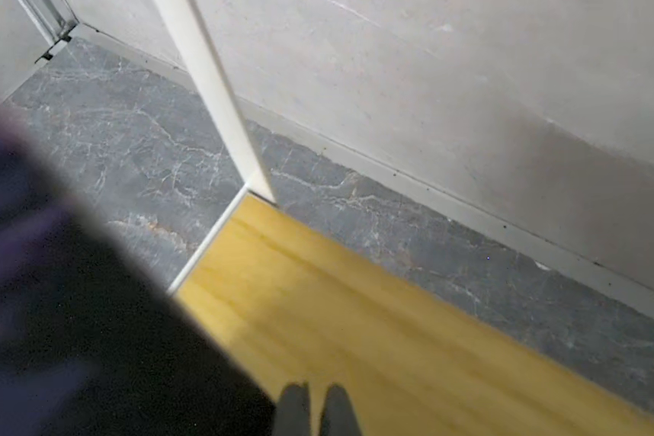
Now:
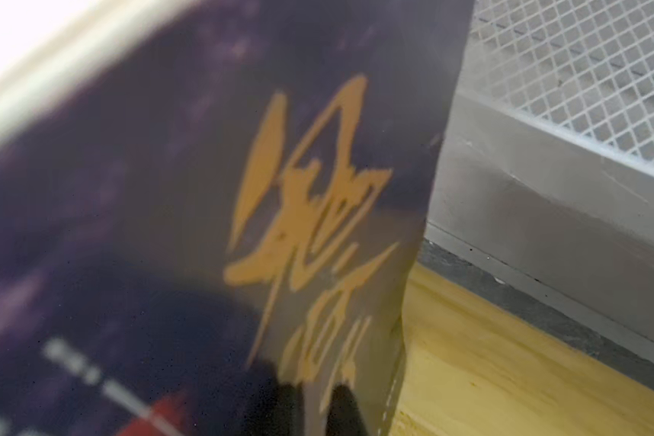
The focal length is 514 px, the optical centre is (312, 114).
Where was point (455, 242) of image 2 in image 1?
[482, 217]
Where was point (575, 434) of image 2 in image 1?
out of view
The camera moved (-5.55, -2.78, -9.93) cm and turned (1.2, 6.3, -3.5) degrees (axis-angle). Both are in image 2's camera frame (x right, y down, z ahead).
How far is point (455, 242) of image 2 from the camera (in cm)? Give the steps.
In image 1: (482, 217)
Lens distortion: small, but non-square pixels can throw off triangulation
Depth ≈ 46.7 cm
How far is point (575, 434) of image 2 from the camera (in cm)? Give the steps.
In image 1: out of view, so can't triangulate
Depth ≈ 19.3 cm
